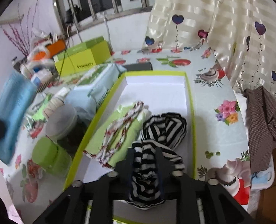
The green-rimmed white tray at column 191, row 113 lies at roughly 15.4 cm from the camera.
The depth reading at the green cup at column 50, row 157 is 11.8 cm.
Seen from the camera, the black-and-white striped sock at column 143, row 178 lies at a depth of 9.8 cm.
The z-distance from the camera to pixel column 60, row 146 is 14.9 cm.
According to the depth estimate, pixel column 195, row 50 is 37.1 cm from the camera.
